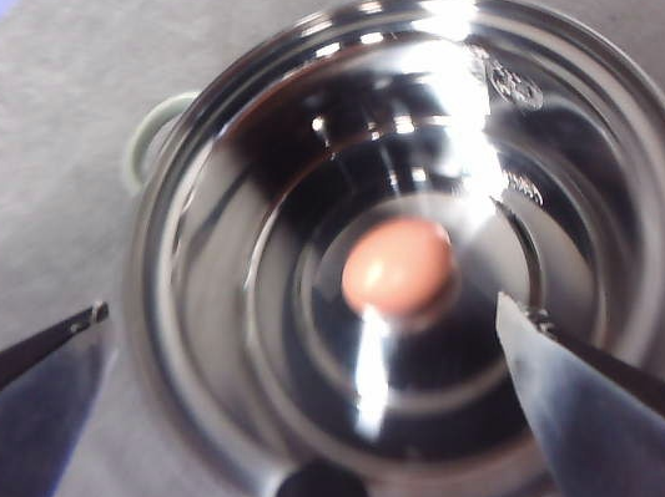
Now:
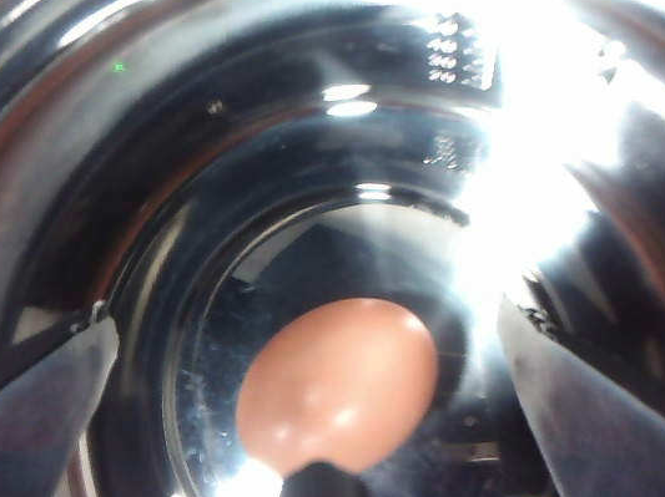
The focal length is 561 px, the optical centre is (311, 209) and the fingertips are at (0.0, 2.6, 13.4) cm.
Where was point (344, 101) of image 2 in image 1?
[406, 128]
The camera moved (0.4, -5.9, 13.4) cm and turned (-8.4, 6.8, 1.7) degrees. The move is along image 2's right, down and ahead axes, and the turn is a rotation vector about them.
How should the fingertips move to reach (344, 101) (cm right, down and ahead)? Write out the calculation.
Same point in image 1: (406, 128)
Lens distortion: small
Corrected for the turn = (406, 128) rotated by (8.4, -6.8, -1.7) degrees = (337, 41)
Shift in y = 41 - 101 = -60 px
Pixels from centre = 41 - 209 = -168 px
Depth = (focal length * move down - pixels from centre * move ahead) / shift = (561 * (-5.9) - (-168) * 13.4) / (-60) = (-3309.9 - (-2251.2)) / (-60) = -1058.7 / (-60) = 17.6 cm
Right of the camera = (x - centre x) * depth / focal length = (344 - 311) * 17.6 / 561 = 1.0 cm
Down from the camera = (y - centre y) * depth / focal length = (101 - 209) * 17.6 / 561 = -3.4 cm
From the fingertips = (right, down, depth) - fingertips = (1.0, -3.4, 17.6) - (0.0, 2.6, 13.4) = (1.0, -6.0, 4.2) cm
Is that point where the fingertips would close? no
